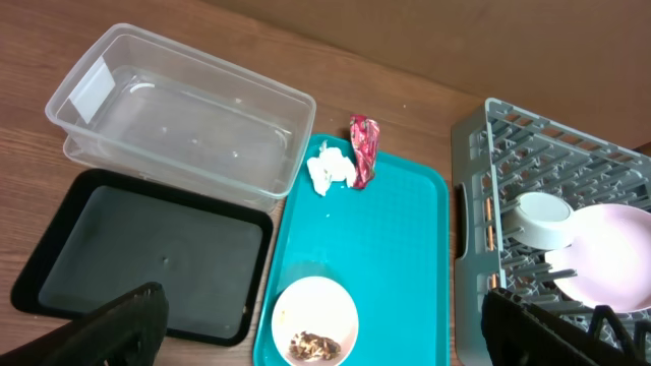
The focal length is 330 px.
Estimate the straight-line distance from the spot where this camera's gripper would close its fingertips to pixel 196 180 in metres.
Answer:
0.38

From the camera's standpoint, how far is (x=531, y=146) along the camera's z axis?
74.4cm

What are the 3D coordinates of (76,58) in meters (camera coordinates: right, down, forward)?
(-0.406, -0.204, 0.531)

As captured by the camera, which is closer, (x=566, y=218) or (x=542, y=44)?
(x=566, y=218)

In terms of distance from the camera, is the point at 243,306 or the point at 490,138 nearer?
the point at 243,306

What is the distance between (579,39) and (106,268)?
89.9 cm

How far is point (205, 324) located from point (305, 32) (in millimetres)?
588

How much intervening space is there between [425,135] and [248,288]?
47.2cm

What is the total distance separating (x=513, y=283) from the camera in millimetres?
613

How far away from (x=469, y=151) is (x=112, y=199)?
626 mm

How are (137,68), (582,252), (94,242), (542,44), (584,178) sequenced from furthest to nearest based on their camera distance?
(584,178), (542,44), (582,252), (137,68), (94,242)

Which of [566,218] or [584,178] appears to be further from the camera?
[584,178]

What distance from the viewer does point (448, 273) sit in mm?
578

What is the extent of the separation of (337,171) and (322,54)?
290 millimetres

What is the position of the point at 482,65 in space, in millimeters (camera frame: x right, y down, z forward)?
(343, -261, 723)

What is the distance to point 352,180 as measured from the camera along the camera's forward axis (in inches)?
22.99

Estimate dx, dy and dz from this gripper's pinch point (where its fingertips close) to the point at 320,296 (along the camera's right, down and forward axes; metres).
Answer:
(-0.008, 0.131, 0.390)

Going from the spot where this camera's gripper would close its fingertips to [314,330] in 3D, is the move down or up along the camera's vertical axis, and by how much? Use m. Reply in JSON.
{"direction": "down", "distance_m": 0.175}

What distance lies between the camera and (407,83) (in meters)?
0.76

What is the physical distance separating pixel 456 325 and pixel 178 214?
48.6cm

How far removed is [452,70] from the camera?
74.8 cm

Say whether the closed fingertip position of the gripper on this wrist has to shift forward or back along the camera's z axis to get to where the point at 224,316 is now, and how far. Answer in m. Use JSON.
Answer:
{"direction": "forward", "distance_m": 0.357}

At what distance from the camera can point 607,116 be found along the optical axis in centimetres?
81.2

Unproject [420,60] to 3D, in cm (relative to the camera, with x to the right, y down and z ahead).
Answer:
(20.8, -27.5, 73.2)

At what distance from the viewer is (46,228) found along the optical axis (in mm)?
430

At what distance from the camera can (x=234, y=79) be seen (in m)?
0.52

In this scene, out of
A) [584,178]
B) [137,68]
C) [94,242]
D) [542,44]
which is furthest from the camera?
[584,178]
